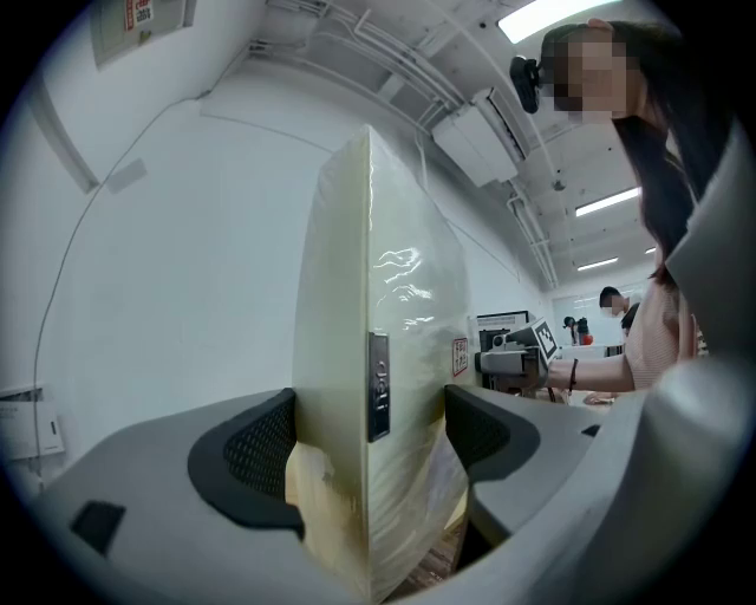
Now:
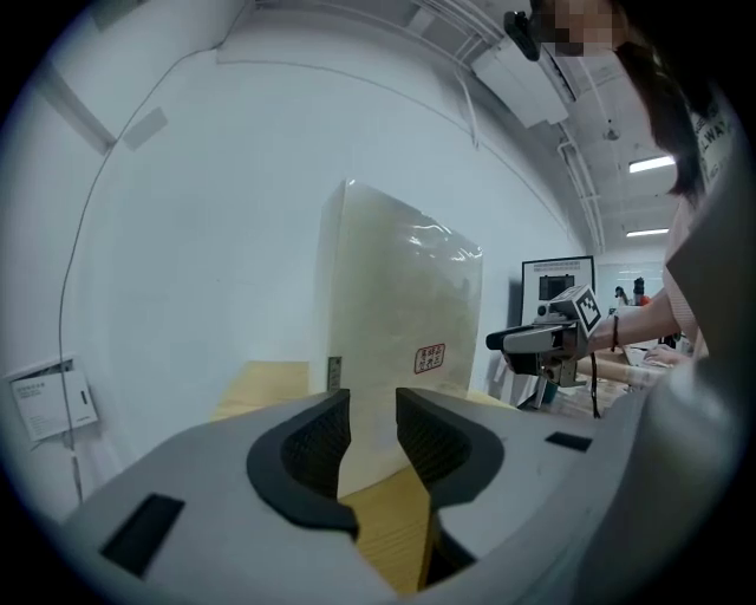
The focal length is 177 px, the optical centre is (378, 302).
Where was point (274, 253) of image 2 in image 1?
[231, 322]
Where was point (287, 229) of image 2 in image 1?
[243, 301]
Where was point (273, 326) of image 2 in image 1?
[228, 386]
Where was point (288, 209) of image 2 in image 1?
[245, 283]
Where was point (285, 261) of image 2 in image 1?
[240, 330]
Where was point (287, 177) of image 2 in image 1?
[246, 252]
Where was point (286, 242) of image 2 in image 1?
[241, 313]
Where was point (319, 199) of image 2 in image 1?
[272, 273]
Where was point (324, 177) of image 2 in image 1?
[278, 253]
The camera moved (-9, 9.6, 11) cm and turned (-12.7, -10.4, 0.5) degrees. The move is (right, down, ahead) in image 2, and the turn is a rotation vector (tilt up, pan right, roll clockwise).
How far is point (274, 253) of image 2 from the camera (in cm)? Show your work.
In image 1: (231, 322)
Lens distortion: too large to triangulate
Depth by eye ≈ 46.7 cm
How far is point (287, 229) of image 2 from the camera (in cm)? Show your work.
In image 1: (243, 301)
Lens distortion: too large to triangulate
Depth by eye ≈ 47.8 cm
